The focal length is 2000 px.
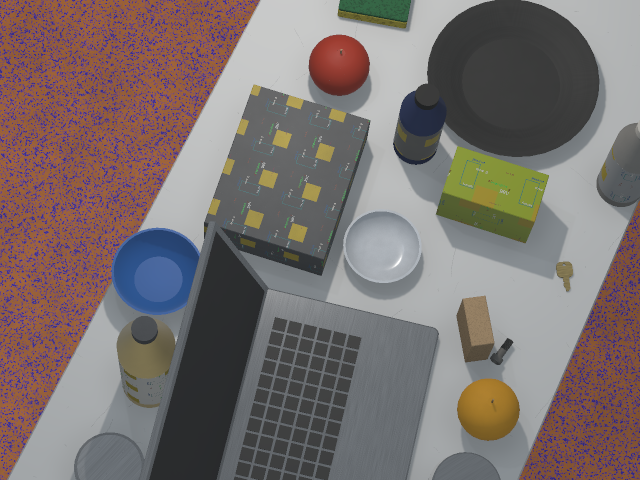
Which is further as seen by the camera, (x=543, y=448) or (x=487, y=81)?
(x=543, y=448)

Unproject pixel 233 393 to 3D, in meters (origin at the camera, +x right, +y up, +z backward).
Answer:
(-0.105, -0.187, -2.432)

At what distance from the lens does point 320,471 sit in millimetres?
2427

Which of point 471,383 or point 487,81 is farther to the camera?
point 487,81

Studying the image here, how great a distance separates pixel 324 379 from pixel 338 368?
0.023m

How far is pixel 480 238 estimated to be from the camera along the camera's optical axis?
8.384ft

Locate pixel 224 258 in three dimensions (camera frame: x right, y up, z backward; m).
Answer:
(-0.113, -0.022, -2.363)

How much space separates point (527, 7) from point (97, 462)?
2.723ft

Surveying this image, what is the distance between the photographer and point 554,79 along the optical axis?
8.639 feet

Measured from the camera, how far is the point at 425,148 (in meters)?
2.537

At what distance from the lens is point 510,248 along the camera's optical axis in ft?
8.375

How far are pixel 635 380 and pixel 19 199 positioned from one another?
3.428ft

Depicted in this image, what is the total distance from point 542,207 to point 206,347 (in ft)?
1.673

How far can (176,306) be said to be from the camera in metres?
2.482

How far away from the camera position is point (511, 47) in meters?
2.646

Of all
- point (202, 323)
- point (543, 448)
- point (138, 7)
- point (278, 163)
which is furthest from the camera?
point (138, 7)

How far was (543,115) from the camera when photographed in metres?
2.615
